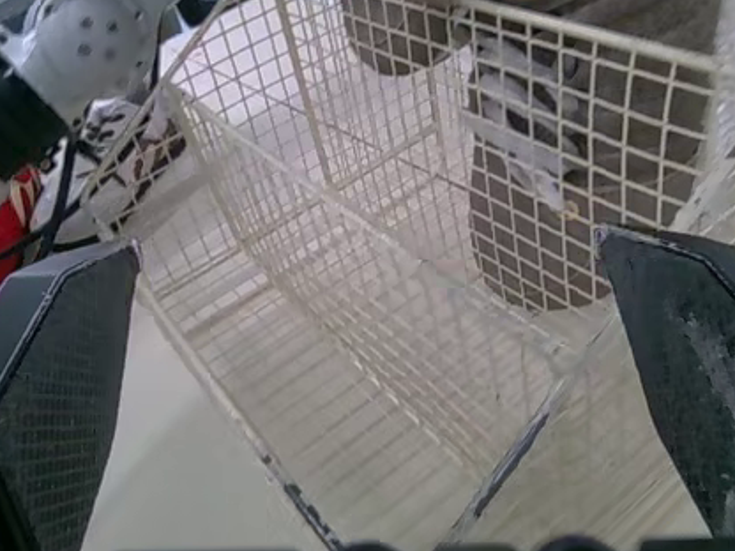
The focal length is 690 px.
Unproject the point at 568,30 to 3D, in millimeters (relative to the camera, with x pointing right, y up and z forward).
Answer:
(57, 71, 199)

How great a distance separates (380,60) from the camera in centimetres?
29.7

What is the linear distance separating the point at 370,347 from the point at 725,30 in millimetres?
238

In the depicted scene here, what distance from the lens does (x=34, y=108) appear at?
0.29m

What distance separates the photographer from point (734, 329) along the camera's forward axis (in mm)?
73

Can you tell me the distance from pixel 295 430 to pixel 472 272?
0.13 metres

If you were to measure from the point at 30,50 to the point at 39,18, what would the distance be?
15 mm

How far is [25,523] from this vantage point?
2.55 inches

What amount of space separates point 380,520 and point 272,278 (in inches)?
6.82

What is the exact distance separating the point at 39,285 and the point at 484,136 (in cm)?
23.0

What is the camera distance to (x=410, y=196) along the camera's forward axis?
1.452ft

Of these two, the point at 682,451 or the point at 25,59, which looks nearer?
the point at 682,451

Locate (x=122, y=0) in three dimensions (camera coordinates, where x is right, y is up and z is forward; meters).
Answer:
(-0.106, 0.119, 0.287)

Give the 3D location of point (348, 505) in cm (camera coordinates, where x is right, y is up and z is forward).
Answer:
(-0.9, -10.1, 31.2)

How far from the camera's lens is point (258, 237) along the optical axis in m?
0.43

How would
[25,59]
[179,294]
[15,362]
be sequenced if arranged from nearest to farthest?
[15,362], [25,59], [179,294]

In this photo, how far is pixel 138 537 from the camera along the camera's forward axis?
31.4cm

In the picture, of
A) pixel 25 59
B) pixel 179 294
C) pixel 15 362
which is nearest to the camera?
pixel 15 362

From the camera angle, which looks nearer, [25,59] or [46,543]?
[46,543]

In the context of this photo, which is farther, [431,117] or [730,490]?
[431,117]

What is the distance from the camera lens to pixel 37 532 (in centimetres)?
6.7

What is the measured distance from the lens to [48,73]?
288mm

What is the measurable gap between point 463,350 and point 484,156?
0.11 metres
